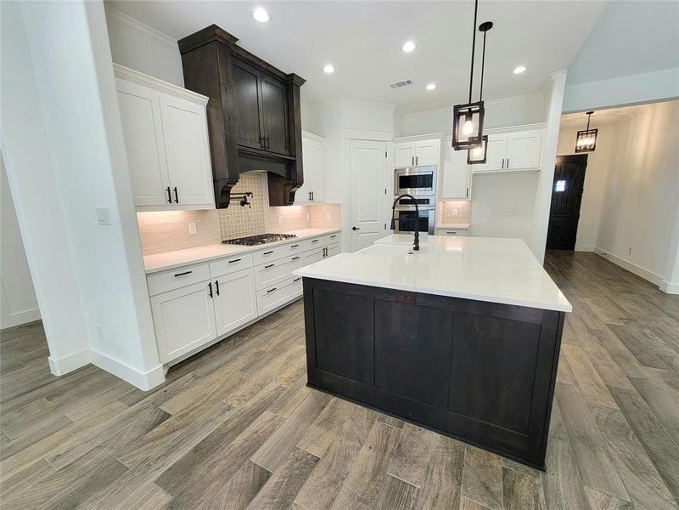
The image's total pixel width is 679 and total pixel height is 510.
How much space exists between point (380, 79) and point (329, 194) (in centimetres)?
181

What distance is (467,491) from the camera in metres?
1.39

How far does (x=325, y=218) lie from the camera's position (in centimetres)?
493

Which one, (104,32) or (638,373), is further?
(638,373)

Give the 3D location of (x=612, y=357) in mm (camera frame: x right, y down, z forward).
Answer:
(2446, 917, 2502)

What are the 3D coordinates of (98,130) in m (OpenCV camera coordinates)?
(-1.64, -0.85, 1.90)

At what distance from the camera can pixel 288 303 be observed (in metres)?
3.91

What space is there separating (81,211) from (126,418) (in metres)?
1.61

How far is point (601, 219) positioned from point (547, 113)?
4.45m

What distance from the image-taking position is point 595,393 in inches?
81.3

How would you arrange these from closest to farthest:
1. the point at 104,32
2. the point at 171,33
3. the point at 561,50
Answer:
the point at 104,32
the point at 171,33
the point at 561,50

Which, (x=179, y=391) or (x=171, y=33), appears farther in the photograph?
(x=171, y=33)

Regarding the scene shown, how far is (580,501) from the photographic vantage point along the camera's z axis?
1.33m

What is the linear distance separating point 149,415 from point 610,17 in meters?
5.50

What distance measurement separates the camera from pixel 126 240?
2.00m

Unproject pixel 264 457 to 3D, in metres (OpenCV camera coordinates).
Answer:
(-0.43, 1.17, 1.61)

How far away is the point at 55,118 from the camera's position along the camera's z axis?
215 centimetres

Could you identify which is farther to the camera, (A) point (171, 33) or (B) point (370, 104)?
(B) point (370, 104)

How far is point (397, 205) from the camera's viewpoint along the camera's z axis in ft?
16.5

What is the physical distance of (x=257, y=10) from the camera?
7.72ft

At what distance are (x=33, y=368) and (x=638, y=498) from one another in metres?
4.39

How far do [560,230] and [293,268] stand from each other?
7468 mm

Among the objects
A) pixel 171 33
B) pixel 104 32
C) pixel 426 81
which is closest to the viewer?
pixel 104 32
